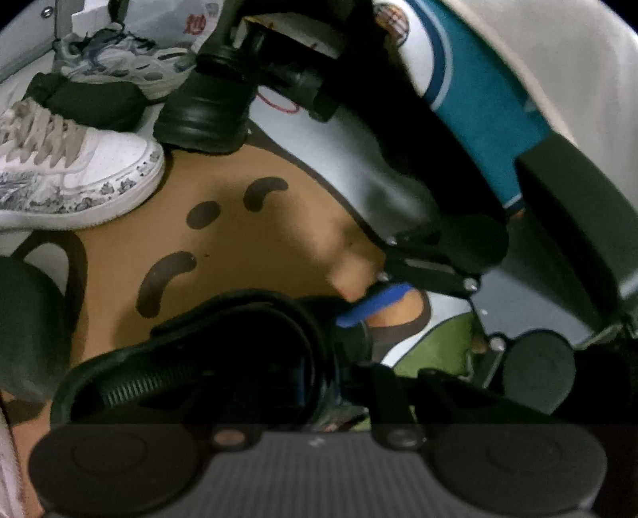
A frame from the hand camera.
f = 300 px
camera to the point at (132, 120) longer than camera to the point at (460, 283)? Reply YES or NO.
YES

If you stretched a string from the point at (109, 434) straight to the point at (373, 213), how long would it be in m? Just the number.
0.389

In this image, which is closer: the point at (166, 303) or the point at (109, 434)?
point at (109, 434)

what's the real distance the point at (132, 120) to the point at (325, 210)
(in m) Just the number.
0.281

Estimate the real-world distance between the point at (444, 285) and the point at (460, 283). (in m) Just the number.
0.011

